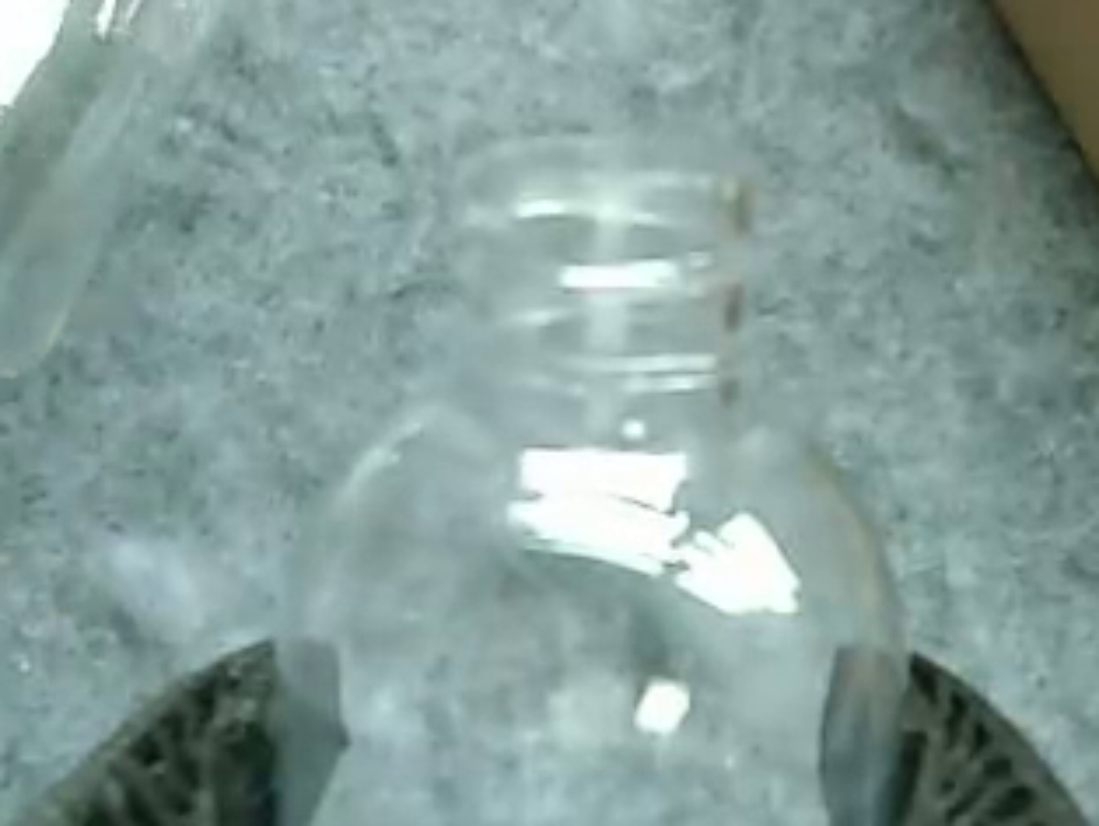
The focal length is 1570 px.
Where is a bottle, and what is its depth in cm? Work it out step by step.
Pixel: (596, 652)
Edge pixels: (285, 679), (901, 679)
Size in the image = 901 - 285 = 616 px
Actual size ~ 4.3 cm
Depth = focal length * actual size / size in the image = 1570 * 4.3 / 616 = 11.0 cm
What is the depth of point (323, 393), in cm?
17.7
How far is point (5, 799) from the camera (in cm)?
15.8
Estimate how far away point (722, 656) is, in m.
0.108
